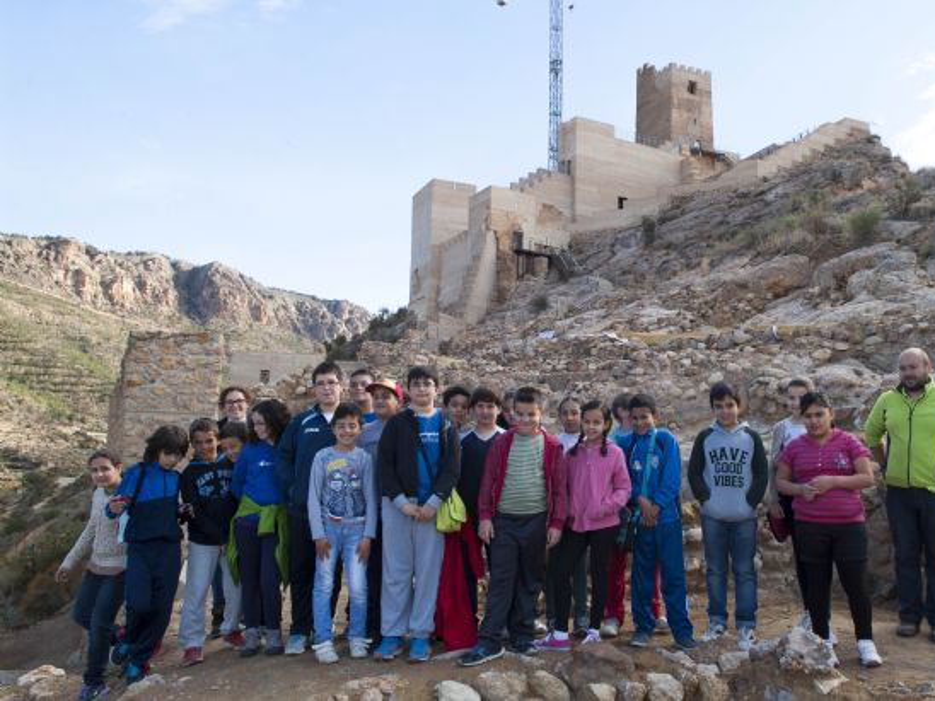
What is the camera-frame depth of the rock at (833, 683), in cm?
415.6
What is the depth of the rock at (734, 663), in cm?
444.5
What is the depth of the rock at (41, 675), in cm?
552.0
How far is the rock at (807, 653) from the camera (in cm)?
425.0
